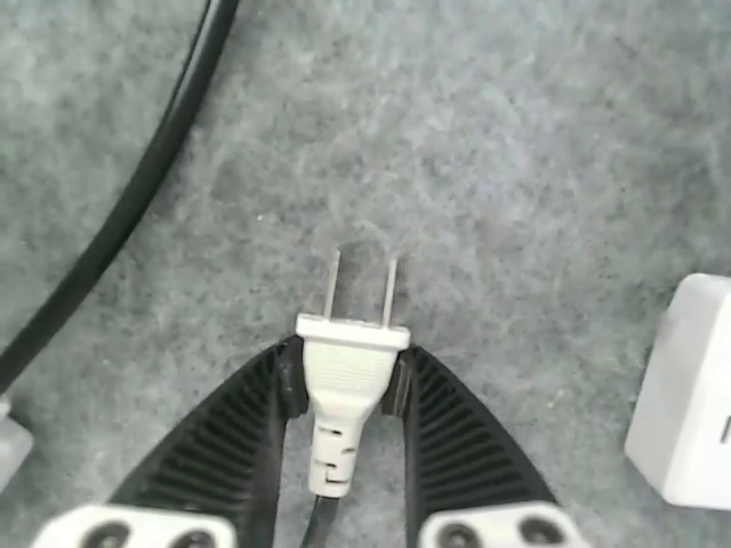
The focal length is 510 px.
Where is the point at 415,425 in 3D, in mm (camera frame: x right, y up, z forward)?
(7, -28, 97)

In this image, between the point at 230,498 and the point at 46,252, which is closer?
the point at 230,498

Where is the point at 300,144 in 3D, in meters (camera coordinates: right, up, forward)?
(-0.015, 0.025, 0.100)

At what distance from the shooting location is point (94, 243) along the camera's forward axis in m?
0.101

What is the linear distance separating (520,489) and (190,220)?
0.078 meters

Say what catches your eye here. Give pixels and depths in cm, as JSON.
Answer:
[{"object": "white two-prong plug", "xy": [346, 381], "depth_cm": 11.1}, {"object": "white outlet socket", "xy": [689, 394], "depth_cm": 10.6}]

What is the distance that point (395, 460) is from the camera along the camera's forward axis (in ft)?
0.400

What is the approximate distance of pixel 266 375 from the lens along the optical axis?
0.107m

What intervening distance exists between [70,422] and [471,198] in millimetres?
101

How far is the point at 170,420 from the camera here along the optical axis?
116 mm

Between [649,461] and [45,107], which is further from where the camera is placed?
[649,461]

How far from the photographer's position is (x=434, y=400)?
103mm

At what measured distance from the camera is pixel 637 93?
0.328ft

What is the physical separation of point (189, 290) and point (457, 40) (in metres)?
0.072

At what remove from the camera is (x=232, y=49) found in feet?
0.310

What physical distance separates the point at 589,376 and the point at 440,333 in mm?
37

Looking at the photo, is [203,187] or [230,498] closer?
[230,498]

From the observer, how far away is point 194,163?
100mm
